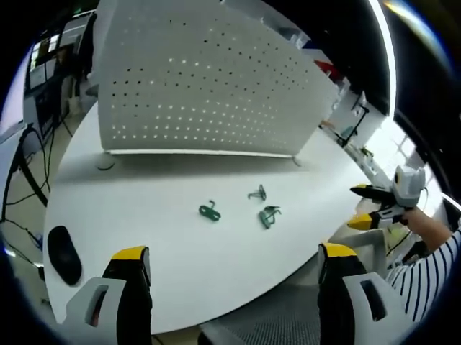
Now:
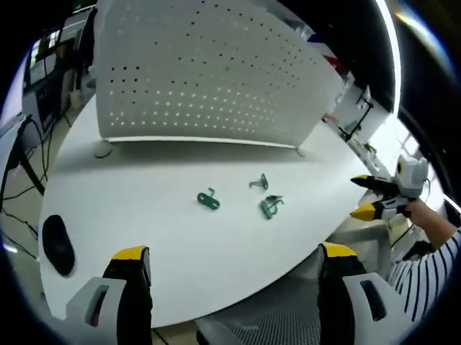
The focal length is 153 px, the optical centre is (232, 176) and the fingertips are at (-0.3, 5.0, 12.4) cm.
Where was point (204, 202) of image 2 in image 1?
[206, 214]
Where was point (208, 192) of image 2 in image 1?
[208, 204]
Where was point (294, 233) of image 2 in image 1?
[291, 241]
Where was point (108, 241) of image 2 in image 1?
[111, 249]
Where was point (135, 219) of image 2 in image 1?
[138, 230]
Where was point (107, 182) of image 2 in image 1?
[111, 195]
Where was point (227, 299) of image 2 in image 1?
[227, 305]
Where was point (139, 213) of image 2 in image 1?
[142, 224]
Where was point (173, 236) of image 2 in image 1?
[176, 247]
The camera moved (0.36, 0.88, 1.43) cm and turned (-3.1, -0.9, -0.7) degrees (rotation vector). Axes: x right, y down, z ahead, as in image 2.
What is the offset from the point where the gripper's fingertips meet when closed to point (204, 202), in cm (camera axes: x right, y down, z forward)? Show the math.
Same point in image 1: (206, 214)
Lens distortion: small
With the camera's turn undone = (206, 214) rotated by (3.1, 0.9, 0.7) degrees = (208, 205)
Disparity in x = 208 - 204 = 4 px, too small to triangulate
Depth by eye ≈ 27.6 cm
Right of the camera = (x - centre x) × depth / focal length = (204 - 232) × 27.6 / 153 = -5.1 cm
Down from the camera = (y - centre y) × depth / focal length = (202 - 176) × 27.6 / 153 = 4.7 cm
Offset = (right, down, depth) - fingertips = (-5.1, 4.7, 27.6) - (-0.3, 5.0, 12.4) = (-4.8, -0.3, 15.2) cm
Is that point where the fingertips would close? no
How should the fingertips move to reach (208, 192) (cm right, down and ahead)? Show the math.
Same point in image 1: (208, 204)
Lens distortion: small
With the camera's turn undone = (208, 204) rotated by (3.1, 0.9, 0.7) degrees = (210, 195)
Disparity in y = 195 - 192 = 3 px, too small to triangulate
Depth by eye ≈ 30.6 cm
Right of the camera = (x - centre x) × depth / focal length = (208 - 232) × 30.6 / 153 = -4.8 cm
Down from the camera = (y - centre y) × depth / focal length = (192 - 176) × 30.6 / 153 = 3.2 cm
Offset = (right, down, depth) - fingertips = (-4.8, 3.2, 30.6) - (-0.3, 5.0, 12.4) = (-4.5, -1.8, 18.2) cm
Is that point where the fingertips would close? no
